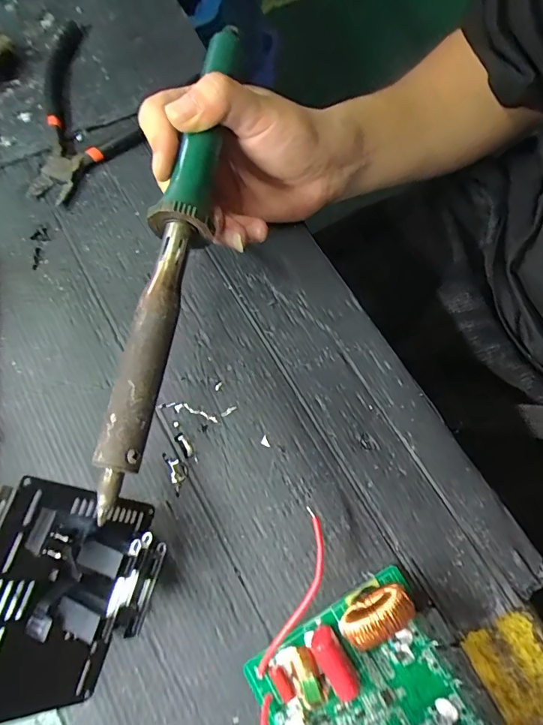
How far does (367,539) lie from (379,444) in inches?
2.10

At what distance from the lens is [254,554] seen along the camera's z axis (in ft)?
0.841

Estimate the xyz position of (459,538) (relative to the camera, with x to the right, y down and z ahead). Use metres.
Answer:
(0.104, 0.097, 0.254)

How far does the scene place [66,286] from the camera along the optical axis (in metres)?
0.311

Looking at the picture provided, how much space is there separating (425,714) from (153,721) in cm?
13.6

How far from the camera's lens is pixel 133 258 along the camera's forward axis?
31.9cm

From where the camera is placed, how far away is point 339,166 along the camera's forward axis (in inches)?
11.40

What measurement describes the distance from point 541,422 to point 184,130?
31.2cm

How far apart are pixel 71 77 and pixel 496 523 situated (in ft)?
1.433

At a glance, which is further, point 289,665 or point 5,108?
point 5,108

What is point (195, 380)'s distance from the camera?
0.288m

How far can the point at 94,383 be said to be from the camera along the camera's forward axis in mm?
289

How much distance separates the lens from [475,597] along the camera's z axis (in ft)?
0.801

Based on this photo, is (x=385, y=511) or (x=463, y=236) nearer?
(x=385, y=511)

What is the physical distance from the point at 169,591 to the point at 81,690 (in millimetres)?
59

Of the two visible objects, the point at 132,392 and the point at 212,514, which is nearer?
the point at 132,392

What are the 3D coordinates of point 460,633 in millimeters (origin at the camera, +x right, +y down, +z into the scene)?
(99, 141, 240)

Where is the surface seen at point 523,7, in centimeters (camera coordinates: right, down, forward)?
(16.2, -22.8, 29.5)

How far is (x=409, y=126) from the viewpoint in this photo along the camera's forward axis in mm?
316

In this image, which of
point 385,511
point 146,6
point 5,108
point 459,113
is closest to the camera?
point 385,511

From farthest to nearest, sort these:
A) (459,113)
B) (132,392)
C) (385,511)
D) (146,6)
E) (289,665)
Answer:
(146,6)
(459,113)
(385,511)
(289,665)
(132,392)

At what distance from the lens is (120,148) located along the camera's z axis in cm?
34.2

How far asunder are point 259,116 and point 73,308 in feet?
0.552
